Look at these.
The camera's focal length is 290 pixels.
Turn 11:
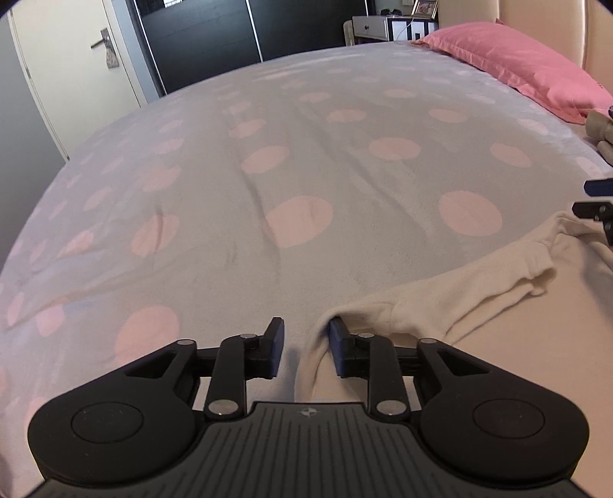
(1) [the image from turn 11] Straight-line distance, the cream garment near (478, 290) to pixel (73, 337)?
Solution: 38.1 centimeters
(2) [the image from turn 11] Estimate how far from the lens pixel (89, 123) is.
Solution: 149.9 centimeters
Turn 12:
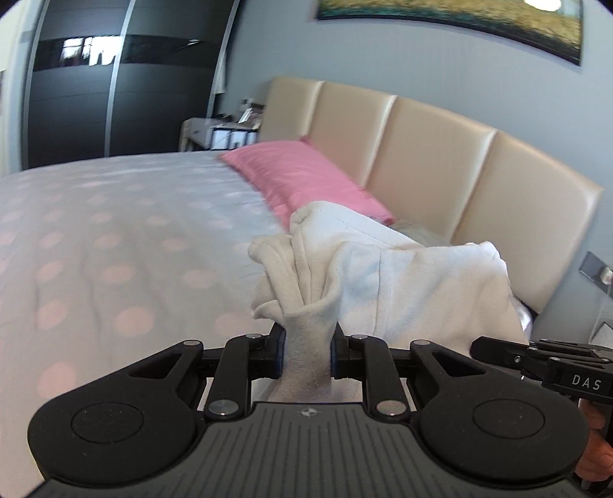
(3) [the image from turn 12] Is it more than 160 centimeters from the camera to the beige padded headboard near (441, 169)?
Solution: no
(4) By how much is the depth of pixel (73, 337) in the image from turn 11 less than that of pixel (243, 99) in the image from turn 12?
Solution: 175.0 centimeters
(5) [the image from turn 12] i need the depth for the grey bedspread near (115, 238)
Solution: 62.1 centimeters
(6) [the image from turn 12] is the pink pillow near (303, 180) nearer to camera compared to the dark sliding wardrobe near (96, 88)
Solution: yes
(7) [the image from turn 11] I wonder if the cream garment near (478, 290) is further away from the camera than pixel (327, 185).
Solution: no
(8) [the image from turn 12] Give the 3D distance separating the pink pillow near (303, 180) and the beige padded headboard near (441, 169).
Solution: 54.2 centimeters
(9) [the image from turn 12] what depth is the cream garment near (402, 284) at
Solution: 17.1 centimeters
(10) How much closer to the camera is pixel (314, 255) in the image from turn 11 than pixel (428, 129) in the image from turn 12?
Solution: 74.6 centimeters
